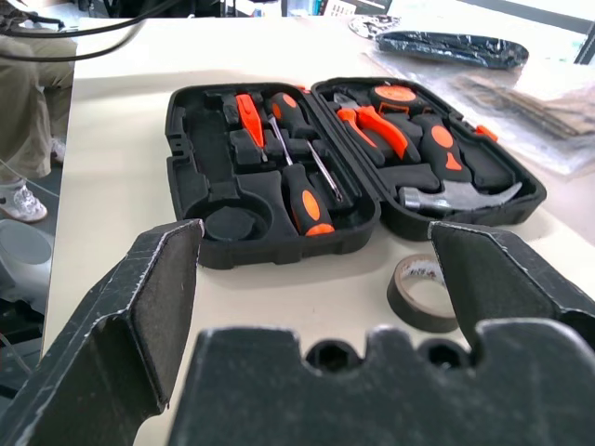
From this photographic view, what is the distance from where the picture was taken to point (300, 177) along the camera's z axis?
28.8 cm

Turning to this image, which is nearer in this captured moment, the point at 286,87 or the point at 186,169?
the point at 186,169

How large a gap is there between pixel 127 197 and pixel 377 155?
207mm

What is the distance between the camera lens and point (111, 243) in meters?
0.256

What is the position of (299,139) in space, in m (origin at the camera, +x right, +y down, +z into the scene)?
(0.005, -0.072, 0.333)

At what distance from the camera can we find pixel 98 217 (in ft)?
0.900

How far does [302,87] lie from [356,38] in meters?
0.318

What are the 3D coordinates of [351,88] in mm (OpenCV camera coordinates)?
(67, -154, 434)

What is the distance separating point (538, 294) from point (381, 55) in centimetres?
63.4

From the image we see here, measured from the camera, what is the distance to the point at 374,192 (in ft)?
0.903

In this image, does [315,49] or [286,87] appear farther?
[315,49]

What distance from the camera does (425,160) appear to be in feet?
1.080

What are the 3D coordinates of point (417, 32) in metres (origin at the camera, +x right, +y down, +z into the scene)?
(0.194, -0.298, 0.584)

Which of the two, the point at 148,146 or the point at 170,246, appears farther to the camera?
the point at 148,146

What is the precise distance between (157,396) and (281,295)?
0.169 metres

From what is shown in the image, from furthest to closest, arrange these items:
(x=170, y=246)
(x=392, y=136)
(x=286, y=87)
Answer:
(x=286, y=87)
(x=392, y=136)
(x=170, y=246)

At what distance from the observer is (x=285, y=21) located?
741mm

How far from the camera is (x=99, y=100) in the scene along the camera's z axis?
0.417 meters

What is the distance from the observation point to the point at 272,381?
44 mm

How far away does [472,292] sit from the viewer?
8.2 centimetres

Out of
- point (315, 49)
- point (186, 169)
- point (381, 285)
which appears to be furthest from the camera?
point (315, 49)

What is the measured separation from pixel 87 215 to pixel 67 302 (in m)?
0.082

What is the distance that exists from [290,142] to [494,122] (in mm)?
282
